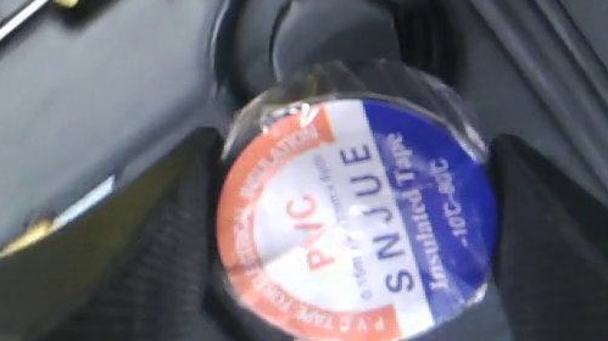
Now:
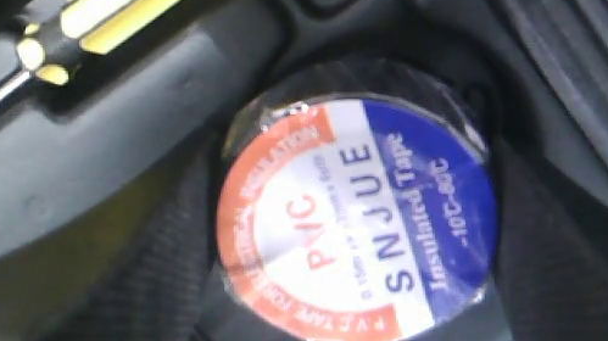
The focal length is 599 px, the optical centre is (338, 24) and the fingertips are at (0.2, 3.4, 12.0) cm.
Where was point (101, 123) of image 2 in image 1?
[106, 34]
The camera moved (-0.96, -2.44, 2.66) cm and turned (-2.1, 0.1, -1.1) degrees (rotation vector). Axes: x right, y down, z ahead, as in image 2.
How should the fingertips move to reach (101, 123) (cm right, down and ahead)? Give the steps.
Match in image 1: (106, 34)
Lens distortion: small
Corrected for the turn = (106, 34) rotated by (2.1, -0.1, 1.1) degrees = (105, 8)
Parallax in y = 8 - 123 = -115 px
Pixels from centre = 8 - 24 = -16 px
Depth = (focal length * move down - pixels from centre * move ahead) / parallax = (599 * (-2.44) - (-16) * 2.66) / (-115) = (-1461.56 - (-42.56)) / (-115) = -1419 / (-115) = 12.3 cm
Right of the camera = (x - centre x) * depth / focal length = (101 - 338) * 12.3 / 599 = -4.9 cm
Down from the camera = (y - centre y) * depth / focal length = (123 - 24) * 12.3 / 599 = 2.0 cm
From the fingertips = (right, down, depth) - fingertips = (-4.9, 2.0, 12.3) - (0.2, 3.4, 12.0) = (-5.1, -1.4, 0.3) cm
Would closing now pinch that exact spot? maybe
